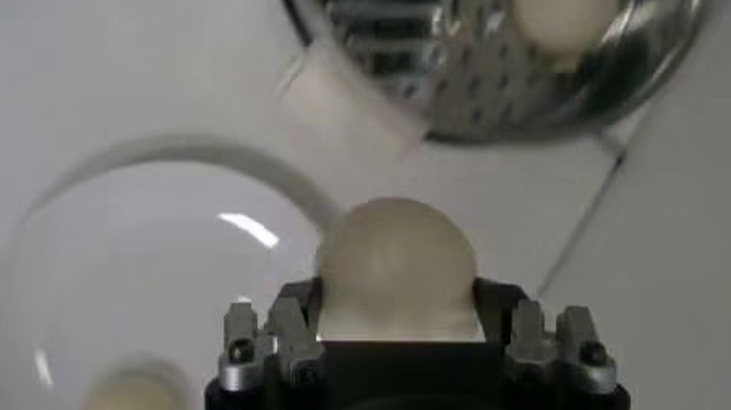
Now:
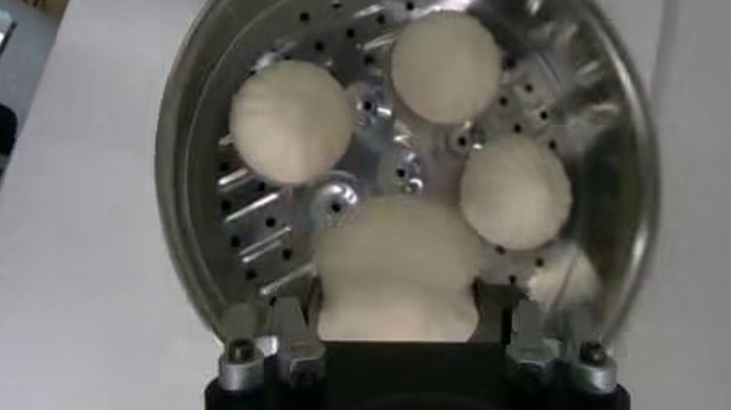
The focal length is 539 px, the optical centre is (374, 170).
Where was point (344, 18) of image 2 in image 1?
out of view
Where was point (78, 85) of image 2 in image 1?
out of view
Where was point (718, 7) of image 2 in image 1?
out of view
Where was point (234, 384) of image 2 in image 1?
on the gripper
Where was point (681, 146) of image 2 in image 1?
[700, 91]
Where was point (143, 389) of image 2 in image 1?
[150, 80]
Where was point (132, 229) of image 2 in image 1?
out of view
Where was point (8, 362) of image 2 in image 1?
[39, 1]
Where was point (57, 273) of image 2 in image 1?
out of view
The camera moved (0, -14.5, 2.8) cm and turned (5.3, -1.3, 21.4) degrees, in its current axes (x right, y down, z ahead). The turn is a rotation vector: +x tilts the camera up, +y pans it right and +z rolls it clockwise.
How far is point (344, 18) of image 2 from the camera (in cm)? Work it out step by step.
Same point in image 1: out of view, so can't triangulate
Depth by eye ≈ 37.1 cm
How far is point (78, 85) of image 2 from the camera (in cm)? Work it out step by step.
Same point in image 1: out of view, so can't triangulate
Depth by eye ≈ 47.5 cm
